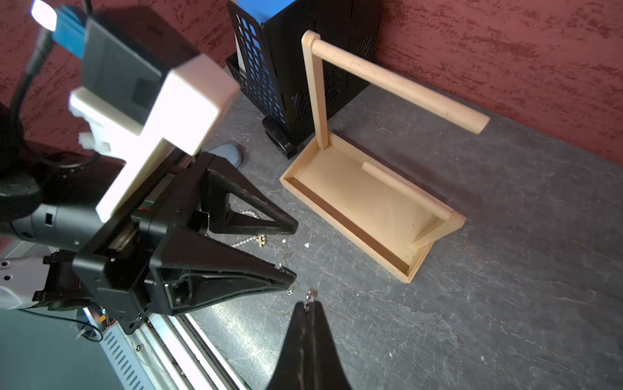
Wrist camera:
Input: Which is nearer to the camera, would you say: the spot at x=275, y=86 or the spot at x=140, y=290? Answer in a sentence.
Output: In the depth comparison of the spot at x=275, y=86 and the spot at x=140, y=290, the closer one is the spot at x=140, y=290.
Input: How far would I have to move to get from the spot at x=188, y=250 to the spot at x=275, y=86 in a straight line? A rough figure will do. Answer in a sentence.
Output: Measured point to point, the spot at x=188, y=250 and the spot at x=275, y=86 are 322 mm apart.
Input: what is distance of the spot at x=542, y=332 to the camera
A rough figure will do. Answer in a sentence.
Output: The spot at x=542, y=332 has a depth from the camera of 346 mm.
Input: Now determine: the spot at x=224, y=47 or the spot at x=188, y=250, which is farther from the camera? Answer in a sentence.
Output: Comparing the spot at x=188, y=250 and the spot at x=224, y=47, the more distant object is the spot at x=224, y=47.
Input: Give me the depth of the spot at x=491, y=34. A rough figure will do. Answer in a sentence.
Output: The camera is separated from the spot at x=491, y=34 by 404 mm.
